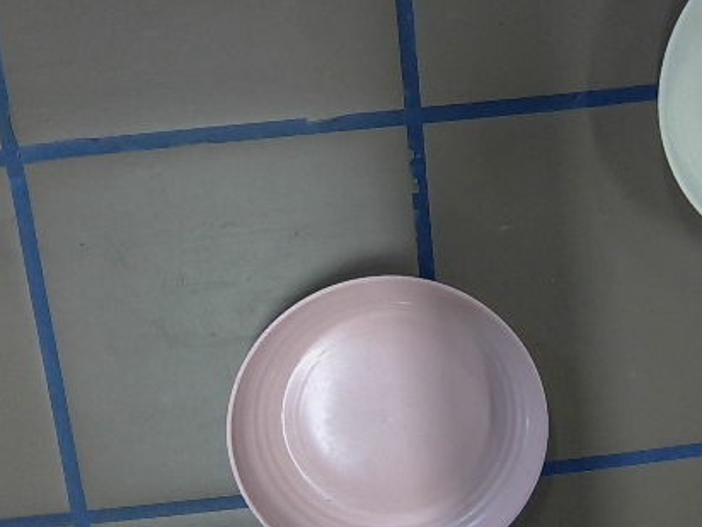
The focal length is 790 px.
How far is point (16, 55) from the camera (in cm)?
46.5
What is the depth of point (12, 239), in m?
0.487
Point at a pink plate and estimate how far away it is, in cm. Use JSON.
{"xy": [387, 427], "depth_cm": 52.1}
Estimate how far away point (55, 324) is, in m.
0.499
